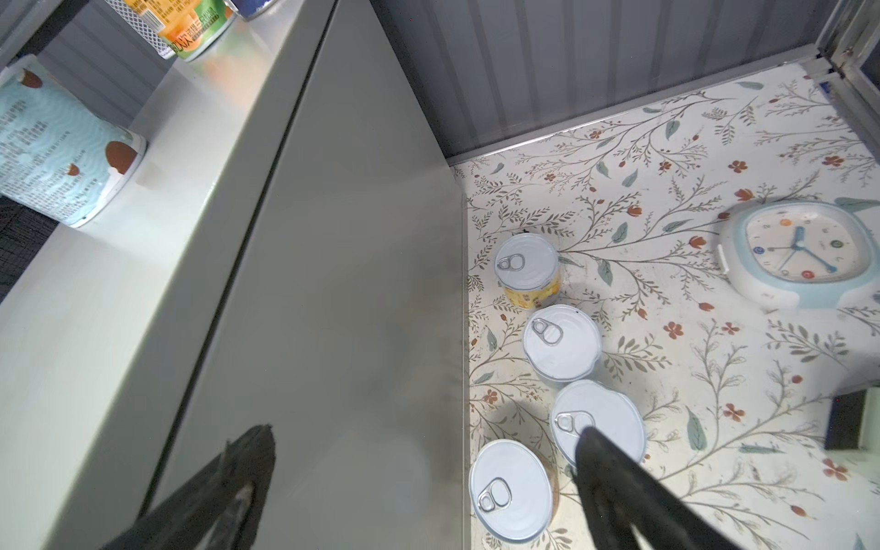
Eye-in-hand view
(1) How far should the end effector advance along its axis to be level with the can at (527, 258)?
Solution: Around 27.6 centimeters to go.
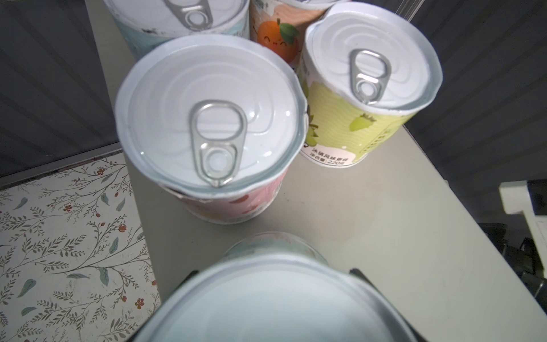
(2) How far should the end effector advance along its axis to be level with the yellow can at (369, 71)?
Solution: Around 4.8 centimeters to go.
